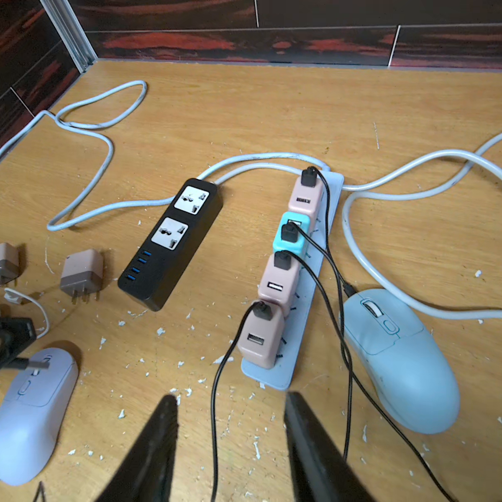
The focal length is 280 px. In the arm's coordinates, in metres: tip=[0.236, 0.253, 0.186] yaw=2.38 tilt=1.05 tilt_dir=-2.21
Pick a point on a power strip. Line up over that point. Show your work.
Power strip: pixel (271, 376)
Where the gripper would land: (271, 432)
Gap right in the image ≈ 0.005 m
Gap up in the image ≈ 0.037 m
Image right, in the arm's axes = (cos(yaw), sin(yaw)) = (cos(2.38), sin(2.38)) = (-0.724, 0.690)
Image up, in the arm's axes = (-sin(yaw), cos(yaw)) = (-0.690, -0.724)
Move = gap right · image right + gap up · image up = 0.005 · (-0.724, 0.690) + 0.037 · (-0.690, -0.724) = (-0.029, -0.023) m
New position = tip + move = (0.236, 0.253) + (-0.029, -0.023) = (0.207, 0.230) m
Distance to move = √((-0.029)² + (-0.023)²) = 0.037 m
Lined up already (within 0.02 m)? 0.037 ≥ 0.02, so no
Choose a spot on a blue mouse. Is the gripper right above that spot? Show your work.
Blue mouse: pixel (399, 361)
Where the gripper would land: (271, 432)
Gap right in the image ≈ 0.103 m
Gap up in the image ≈ 0.043 m
Image right, in the arm's axes = (cos(yaw), sin(yaw)) = (cos(2.38), sin(2.38)) = (-0.724, 0.690)
Image up, in the arm's axes = (-sin(yaw), cos(yaw)) = (-0.690, -0.724)
Move = gap right · image right + gap up · image up = 0.103 · (-0.724, 0.690) + 0.043 · (-0.690, -0.724) = (-0.104, 0.040) m
New position = tip + move = (0.236, 0.253) + (-0.104, 0.040) = (0.132, 0.293) m
Distance to move = √((-0.104)² + 0.040²) = 0.111 m
Lined up (within 0.02 m)? 0.111 ≥ 0.02, so no
